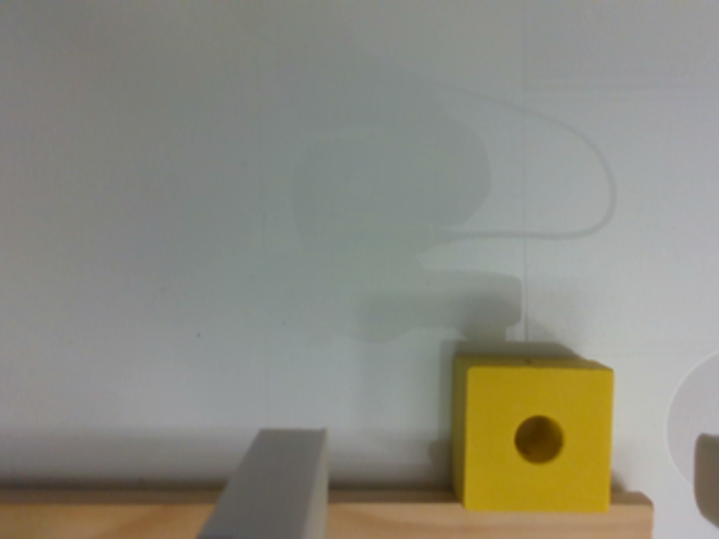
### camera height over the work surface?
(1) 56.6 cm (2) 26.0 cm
2

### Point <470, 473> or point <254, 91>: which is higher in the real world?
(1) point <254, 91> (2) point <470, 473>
2

